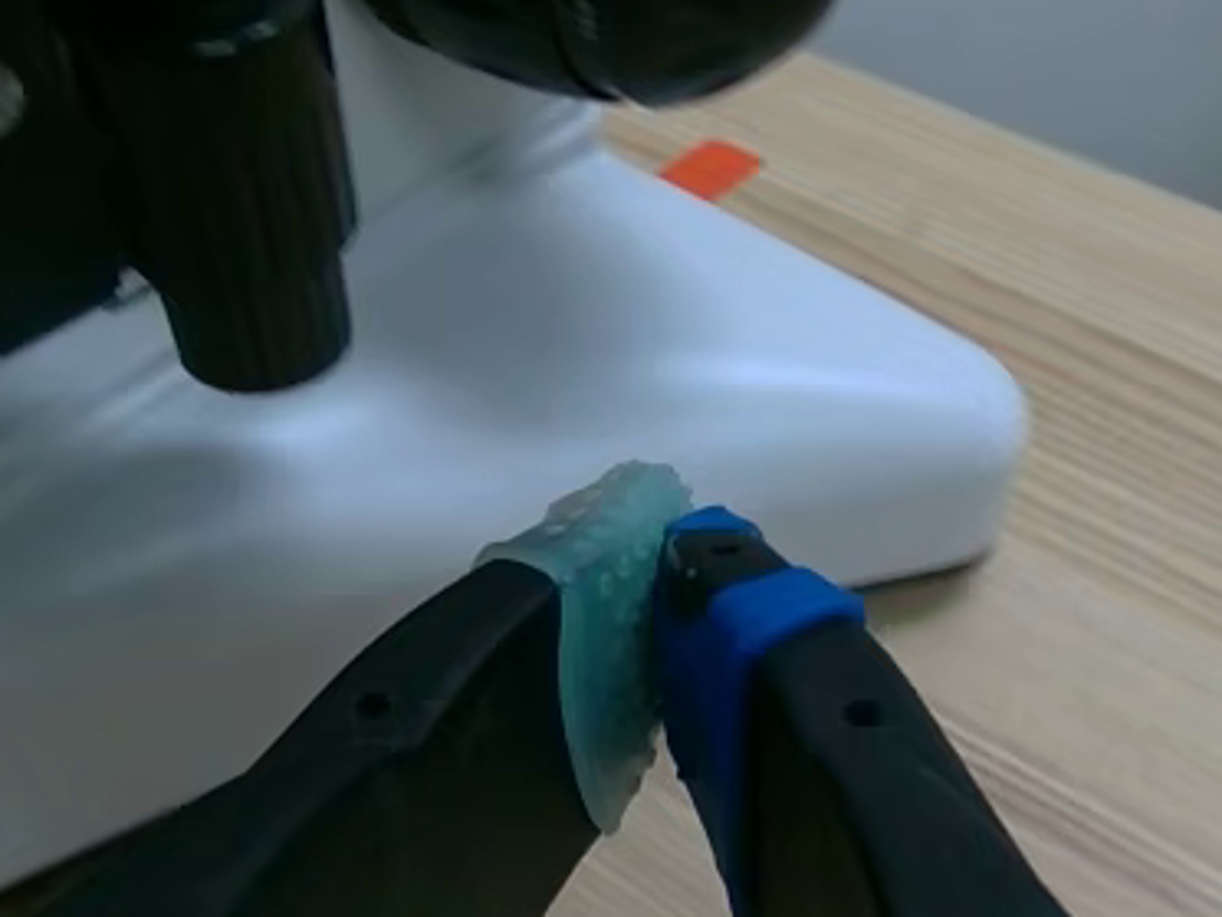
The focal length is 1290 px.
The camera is nineteen centimetres above the table.
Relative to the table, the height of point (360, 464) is five centimetres.
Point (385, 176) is eight centimetres above the table.
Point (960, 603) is zero centimetres above the table.
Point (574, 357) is five centimetres above the table.
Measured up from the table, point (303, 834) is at twelve centimetres.
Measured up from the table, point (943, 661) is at zero centimetres.
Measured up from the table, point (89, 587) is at six centimetres.
